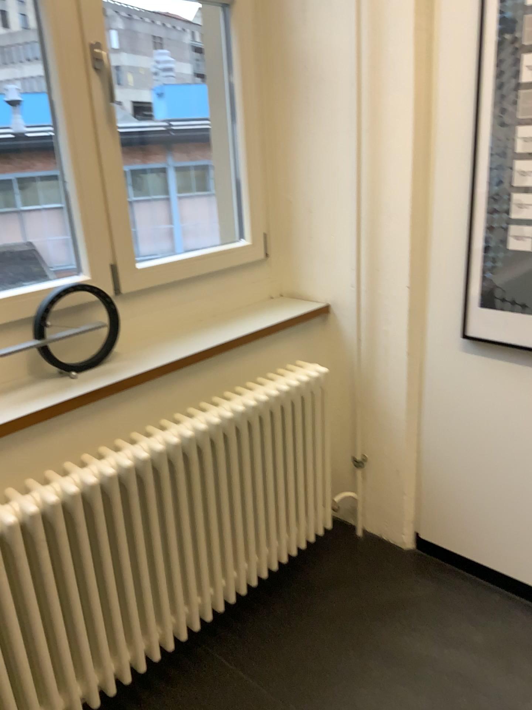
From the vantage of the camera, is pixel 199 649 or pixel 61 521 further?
pixel 199 649

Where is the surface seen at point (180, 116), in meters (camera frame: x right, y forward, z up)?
(-0.32, 2.25, 0.87)

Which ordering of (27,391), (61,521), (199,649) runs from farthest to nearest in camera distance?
(199,649), (27,391), (61,521)

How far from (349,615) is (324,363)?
2.67 feet

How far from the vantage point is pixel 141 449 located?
4.72 ft

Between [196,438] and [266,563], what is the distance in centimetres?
63

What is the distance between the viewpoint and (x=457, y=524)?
197 centimetres

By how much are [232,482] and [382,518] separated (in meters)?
0.74

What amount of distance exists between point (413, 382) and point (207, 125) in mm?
1155

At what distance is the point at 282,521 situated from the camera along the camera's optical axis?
1.92 metres

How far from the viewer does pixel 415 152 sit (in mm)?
1687

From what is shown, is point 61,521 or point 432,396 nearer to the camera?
point 61,521

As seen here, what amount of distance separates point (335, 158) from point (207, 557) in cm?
125

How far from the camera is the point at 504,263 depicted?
1.57 m

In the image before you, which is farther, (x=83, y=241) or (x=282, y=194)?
(x=282, y=194)

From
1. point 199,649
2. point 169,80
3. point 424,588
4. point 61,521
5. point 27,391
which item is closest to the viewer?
point 61,521

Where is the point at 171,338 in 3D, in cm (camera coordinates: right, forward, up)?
(-29, 182, 3)

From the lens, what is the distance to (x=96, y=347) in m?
1.65

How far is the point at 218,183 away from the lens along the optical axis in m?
2.16

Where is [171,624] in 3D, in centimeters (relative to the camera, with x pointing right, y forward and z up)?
(-26, 163, -76)

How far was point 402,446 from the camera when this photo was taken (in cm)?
202

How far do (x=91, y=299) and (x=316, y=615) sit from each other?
1182 millimetres

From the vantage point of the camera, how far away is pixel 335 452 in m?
2.18
